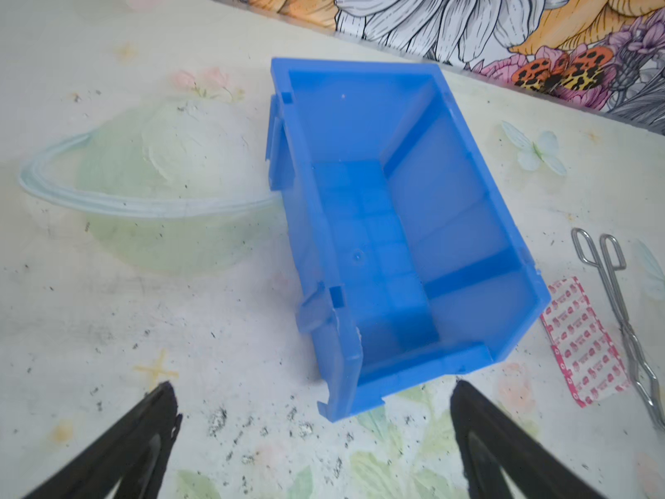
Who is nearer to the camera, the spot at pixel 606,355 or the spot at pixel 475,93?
The spot at pixel 606,355 sits closer.
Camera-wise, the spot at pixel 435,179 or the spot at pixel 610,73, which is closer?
The spot at pixel 435,179 is closer to the camera.
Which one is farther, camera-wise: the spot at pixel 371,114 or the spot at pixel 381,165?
The spot at pixel 381,165, I'd say.
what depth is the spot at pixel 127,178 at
25.5 centimetres.
